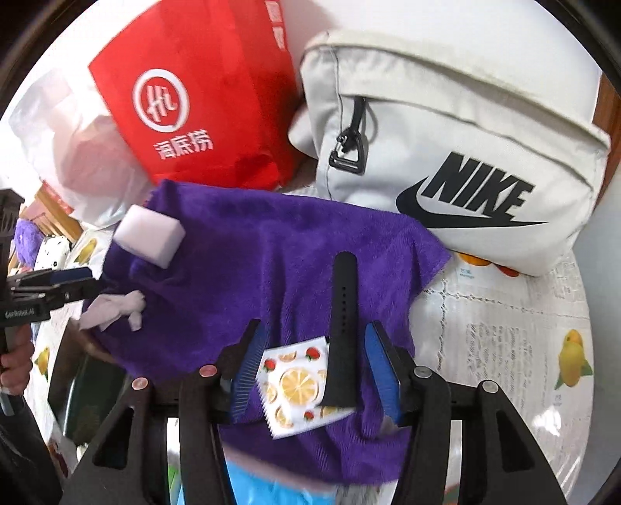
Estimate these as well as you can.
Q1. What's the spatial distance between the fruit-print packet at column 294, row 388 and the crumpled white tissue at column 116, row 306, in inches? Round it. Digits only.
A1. 8

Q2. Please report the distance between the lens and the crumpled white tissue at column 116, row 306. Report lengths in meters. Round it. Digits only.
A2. 0.19

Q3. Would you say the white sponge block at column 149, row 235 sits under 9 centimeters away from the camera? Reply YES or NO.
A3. NO

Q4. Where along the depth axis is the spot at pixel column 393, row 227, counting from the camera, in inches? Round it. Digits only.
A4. 7

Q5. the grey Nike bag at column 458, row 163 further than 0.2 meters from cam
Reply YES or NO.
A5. NO

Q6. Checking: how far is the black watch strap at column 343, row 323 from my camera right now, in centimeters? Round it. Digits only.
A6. 18

